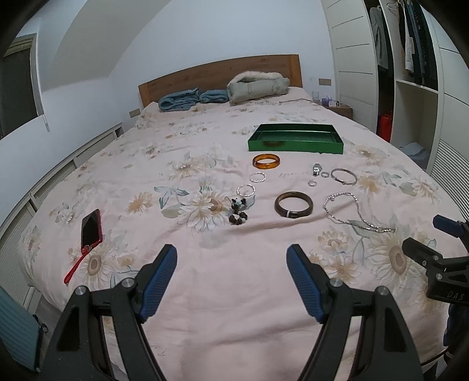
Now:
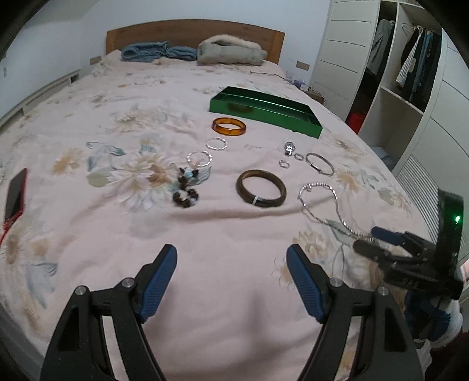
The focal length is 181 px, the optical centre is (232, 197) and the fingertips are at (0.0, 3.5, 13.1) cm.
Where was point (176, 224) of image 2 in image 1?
[233, 236]
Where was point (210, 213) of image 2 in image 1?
[256, 226]
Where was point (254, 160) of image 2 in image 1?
[287, 184]
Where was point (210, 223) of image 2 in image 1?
[256, 233]
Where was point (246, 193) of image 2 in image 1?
[281, 209]
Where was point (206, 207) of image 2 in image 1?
[253, 222]
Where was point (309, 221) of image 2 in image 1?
[332, 223]
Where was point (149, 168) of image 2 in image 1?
[209, 201]
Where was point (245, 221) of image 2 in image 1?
[281, 229]
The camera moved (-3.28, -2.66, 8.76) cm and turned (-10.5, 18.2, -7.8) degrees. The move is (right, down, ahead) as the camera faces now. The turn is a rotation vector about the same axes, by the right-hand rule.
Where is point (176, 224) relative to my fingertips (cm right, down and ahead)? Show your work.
Match in image 1: (233, 236)
Lens distortion: small
With the camera's turn undone = (233, 236) rotated by (10.5, -18.2, 7.8) degrees = (171, 199)
Disparity in y = 199 - 224 = -25 px
Pixels from centre = 199 - 197 = 2 px
Depth = (focal length * move down - pixels from centre * move ahead) / disparity = (181 * (-2.66) - 2 * 8.76) / (-25) = (-481.46 - 17.52) / (-25) = -498.98 / (-25) = 20.0 cm
Right of the camera: about -6.4 cm
Down from the camera: about 3.2 cm
Offset = (right, down, depth) - fingertips = (-6.4, 3.2, 20.0) - (0.0, 3.5, 13.1) = (-6.4, -0.3, 6.9) cm
Is that point where the fingertips would close? no
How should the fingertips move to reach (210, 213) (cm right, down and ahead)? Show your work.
Match in image 1: (256, 226)
Lens distortion: small
With the camera's turn undone = (256, 226) rotated by (10.5, -18.2, 7.8) degrees = (196, 192)
Disparity in y = 192 - 213 = -21 px
Pixels from centre = 192 - 197 = -5 px
Depth = (focal length * move down - pixels from centre * move ahead) / disparity = (181 * (-2.66) - (-5) * 8.76) / (-21) = (-481.46 - (-43.8)) / (-21) = -437.66 / (-21) = 20.8 cm
Right of the camera = (x - centre x) * depth / focal length = (210 - 232) * 20.8 / 181 = -2.5 cm
Down from the camera = (y - centre y) * depth / focal length = (213 - 197) * 20.8 / 181 = 1.8 cm
Offset = (right, down, depth) - fingertips = (-2.5, 1.8, 20.8) - (0.0, 3.5, 13.1) = (-2.5, -1.7, 7.7) cm
Is that point where the fingertips would close? no
